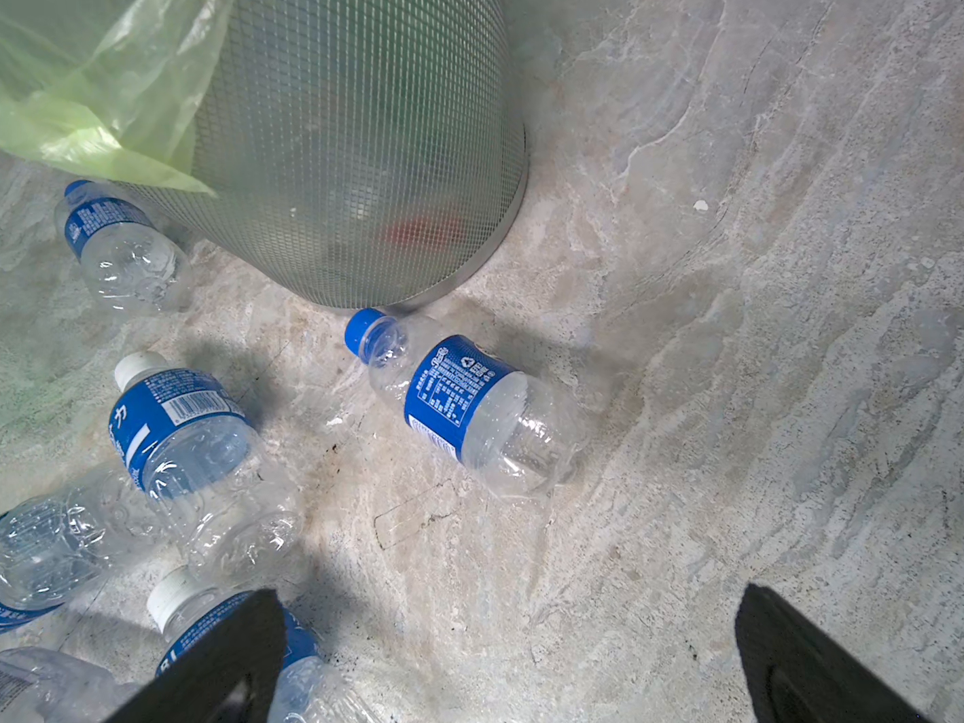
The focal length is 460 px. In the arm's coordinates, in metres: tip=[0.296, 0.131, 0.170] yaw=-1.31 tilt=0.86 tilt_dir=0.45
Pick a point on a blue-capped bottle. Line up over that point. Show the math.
Blue-capped bottle: at (474, 411)
Spot straight below the gripper: (568, 570)
Gap right in the image ≈ -0.036 m
Gap up in the image ≈ 0.070 m
Image right, in the arm's axes = (cos(yaw), sin(yaw)) = (cos(-1.31), sin(-1.31)) = (0.258, -0.966)
Image up, in the arm's axes = (-sin(yaw), cos(yaw)) = (0.966, 0.258)
Move = gap right * image right + gap up * image up = -0.036 * (0.258, -0.966) + 0.070 * (0.966, 0.258) = (0.058, 0.053) m
Goal = tip + move = (0.296, 0.131) + (0.058, 0.053) = (0.354, 0.184) m
Distance to move = sqrt(0.058^2 + 0.053^2) = 0.079 m
Already lined up (within 0.02 m)? 0.079 >= 0.02, so no
